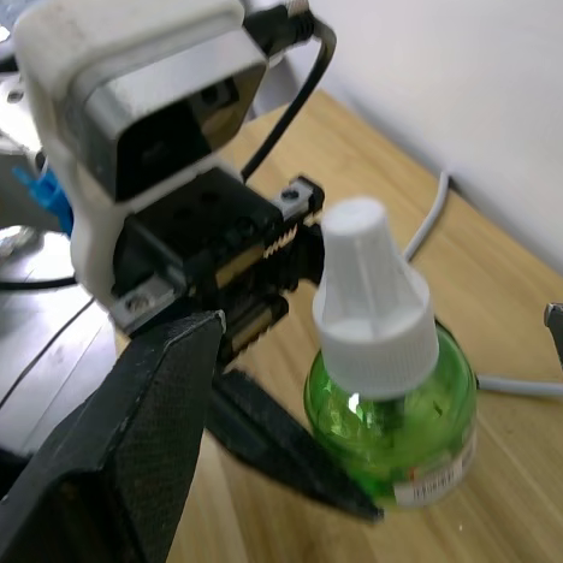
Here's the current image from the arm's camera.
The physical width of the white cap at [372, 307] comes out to 1 in.
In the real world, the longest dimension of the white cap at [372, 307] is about 2 in.
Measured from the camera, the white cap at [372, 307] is 4 in away.
